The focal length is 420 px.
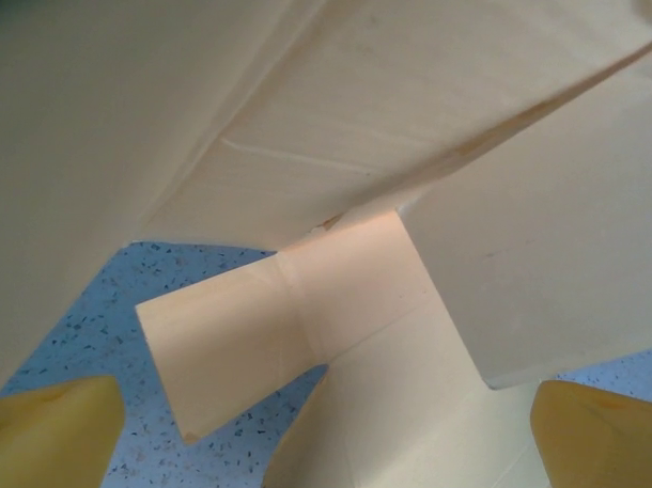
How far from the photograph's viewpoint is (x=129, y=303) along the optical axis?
221 mm

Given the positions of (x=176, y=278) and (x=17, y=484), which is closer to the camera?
(x=17, y=484)

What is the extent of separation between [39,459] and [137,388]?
14.9 centimetres

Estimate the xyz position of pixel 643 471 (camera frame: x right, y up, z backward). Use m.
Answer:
(0.048, -0.034, -0.062)

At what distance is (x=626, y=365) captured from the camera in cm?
36.1

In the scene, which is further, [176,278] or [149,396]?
[176,278]

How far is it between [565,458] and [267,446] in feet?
0.56

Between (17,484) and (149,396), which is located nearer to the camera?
(17,484)

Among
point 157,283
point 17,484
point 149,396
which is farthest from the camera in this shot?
point 157,283

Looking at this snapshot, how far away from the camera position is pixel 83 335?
20.6 centimetres

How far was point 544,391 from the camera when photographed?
9.0cm

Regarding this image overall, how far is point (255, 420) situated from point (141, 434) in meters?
0.06

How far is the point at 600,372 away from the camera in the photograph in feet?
1.13

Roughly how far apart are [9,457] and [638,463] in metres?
0.10

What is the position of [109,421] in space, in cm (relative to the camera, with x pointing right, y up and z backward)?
(-4.7, -3.9, -8.9)

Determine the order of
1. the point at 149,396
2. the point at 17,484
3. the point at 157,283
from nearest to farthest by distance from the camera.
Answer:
the point at 17,484 → the point at 149,396 → the point at 157,283

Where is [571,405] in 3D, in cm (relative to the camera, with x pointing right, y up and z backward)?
(4.7, -3.1, -7.9)

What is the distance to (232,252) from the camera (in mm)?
258

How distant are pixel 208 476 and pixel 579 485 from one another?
6.93 inches

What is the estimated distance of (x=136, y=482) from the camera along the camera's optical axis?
18.8 centimetres

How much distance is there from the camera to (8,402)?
7.6 centimetres

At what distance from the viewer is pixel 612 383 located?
1.128 ft

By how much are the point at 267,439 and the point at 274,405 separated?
0.058 feet
